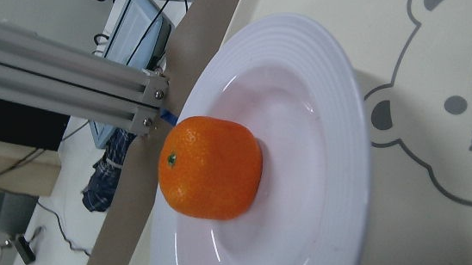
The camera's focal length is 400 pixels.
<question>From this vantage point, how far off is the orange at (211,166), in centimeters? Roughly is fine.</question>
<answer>About 23 centimeters</answer>
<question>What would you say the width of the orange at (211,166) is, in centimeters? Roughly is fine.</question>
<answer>About 6 centimeters</answer>
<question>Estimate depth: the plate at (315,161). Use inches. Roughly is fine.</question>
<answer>About 9 inches</answer>
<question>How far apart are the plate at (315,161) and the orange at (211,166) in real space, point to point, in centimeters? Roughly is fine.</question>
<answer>About 6 centimeters</answer>
